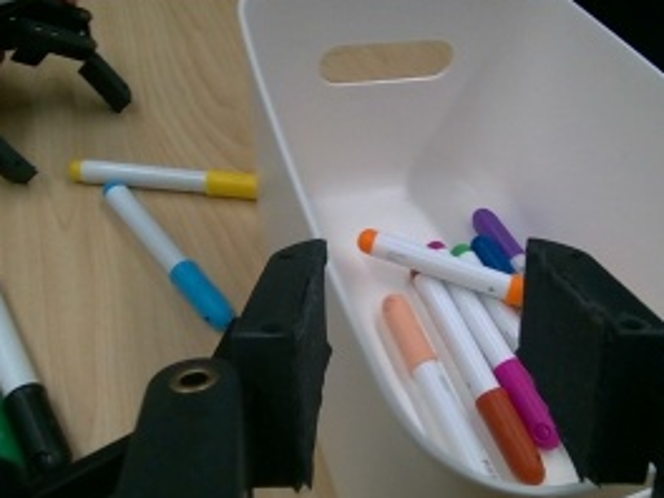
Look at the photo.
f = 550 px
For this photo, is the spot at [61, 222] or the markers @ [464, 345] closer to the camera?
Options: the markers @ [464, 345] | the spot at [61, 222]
the markers @ [464, 345]
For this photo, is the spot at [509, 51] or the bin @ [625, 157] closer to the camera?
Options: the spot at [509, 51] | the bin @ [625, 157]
the bin @ [625, 157]
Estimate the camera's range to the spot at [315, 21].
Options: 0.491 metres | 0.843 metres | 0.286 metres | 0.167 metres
0.286 metres
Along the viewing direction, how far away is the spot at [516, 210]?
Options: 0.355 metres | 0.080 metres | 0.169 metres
0.355 metres
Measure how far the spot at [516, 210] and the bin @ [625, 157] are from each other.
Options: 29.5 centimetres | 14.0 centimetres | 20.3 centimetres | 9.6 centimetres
9.6 centimetres
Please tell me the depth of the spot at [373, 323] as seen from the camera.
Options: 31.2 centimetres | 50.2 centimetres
31.2 centimetres
